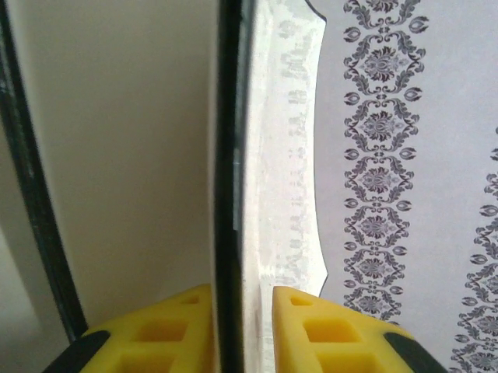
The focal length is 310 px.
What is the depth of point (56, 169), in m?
0.077
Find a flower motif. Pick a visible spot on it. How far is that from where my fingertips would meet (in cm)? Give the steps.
Where the fingertips would meet: at (246, 300), depth ≈ 9.4 cm
Flower motif: at (381, 65), depth ≈ 28.9 cm
Ahead = object depth − fingertip depth = 28.9 − 9.4 = 19.5 cm
Right of the fingertips ≈ 13.0 cm
Down from the fingertips ≈ -15.2 cm
Total distance = √(ahead² + right² + down²) = √(19.5² + 13.0² + (-15.2)²) = 27.9 cm
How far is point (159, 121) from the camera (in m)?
0.112
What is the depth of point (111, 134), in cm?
9.3
